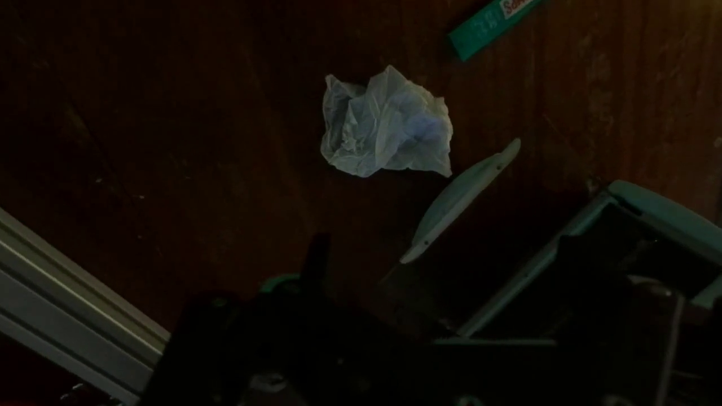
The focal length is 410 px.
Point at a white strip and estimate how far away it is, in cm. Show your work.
Pixel: (457, 194)
Opposite edges: (446, 187), (466, 207)
Apparent size = √((466 - 446)² + (207 - 187)²) = 28 px
Real size ≈ 3.4 cm
Depth = focal length × real size / apparent size = 410 × 3.4 / 28 = 49.8 cm
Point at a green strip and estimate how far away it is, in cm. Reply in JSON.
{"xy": [491, 28], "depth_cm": 42.4}
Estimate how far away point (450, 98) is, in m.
0.461
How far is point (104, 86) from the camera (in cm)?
37.6
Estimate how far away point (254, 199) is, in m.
0.461
